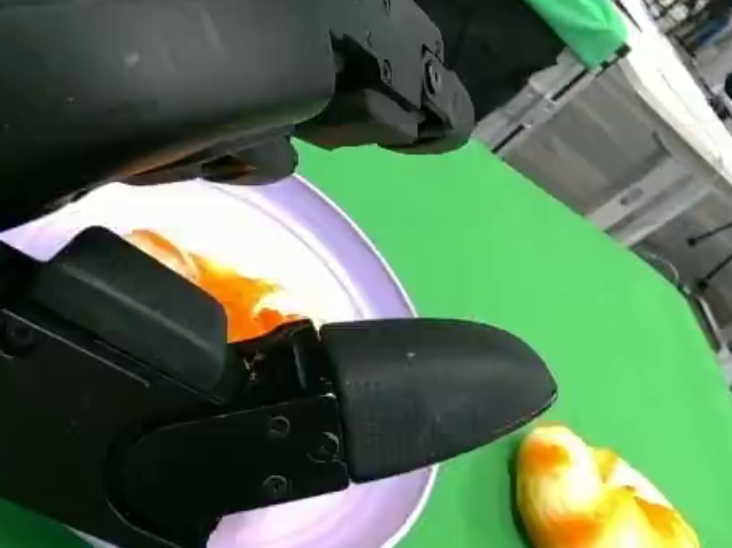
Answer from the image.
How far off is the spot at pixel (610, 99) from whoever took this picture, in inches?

I'd say 151.3 in.

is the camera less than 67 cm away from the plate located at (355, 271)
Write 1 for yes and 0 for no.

1

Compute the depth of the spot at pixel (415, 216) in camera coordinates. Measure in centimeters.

The depth is 41.4 cm.

